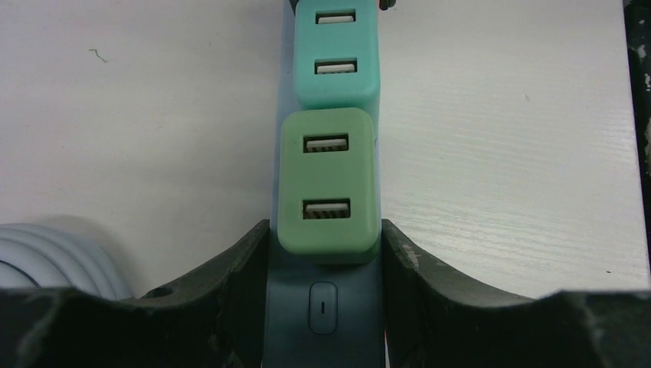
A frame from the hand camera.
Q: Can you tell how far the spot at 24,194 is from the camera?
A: 18.0 centimeters
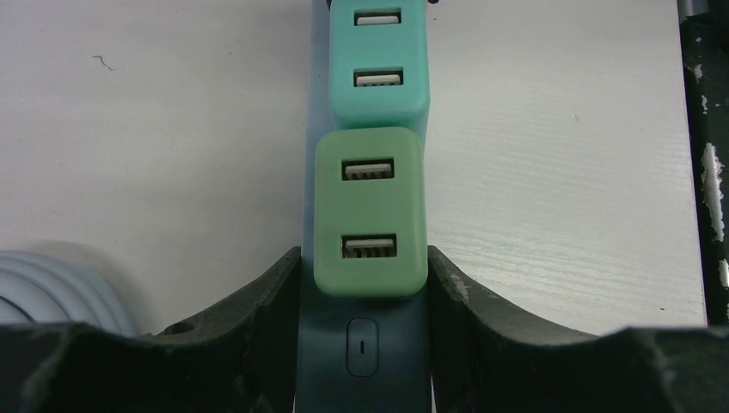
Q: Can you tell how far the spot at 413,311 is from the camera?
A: 11.2 centimeters
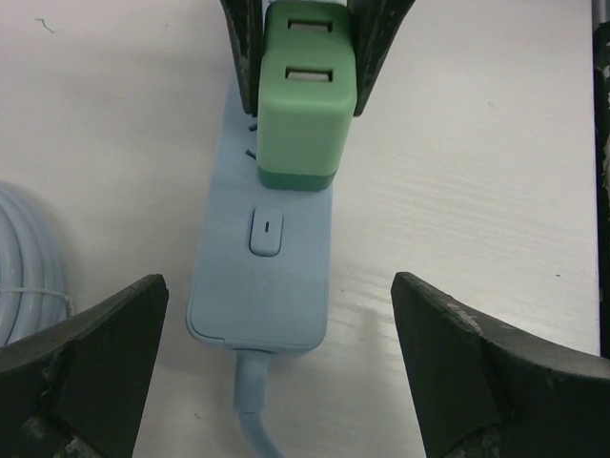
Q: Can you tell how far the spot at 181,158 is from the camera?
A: 20.1 centimeters
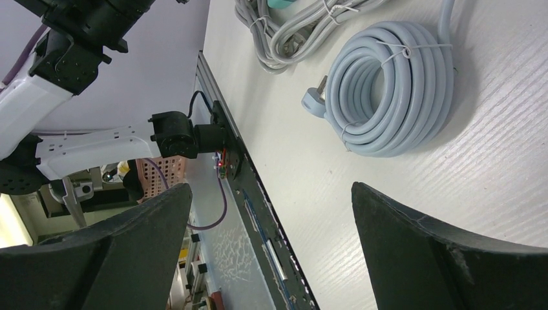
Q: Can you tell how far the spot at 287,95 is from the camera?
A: 39.3 centimeters
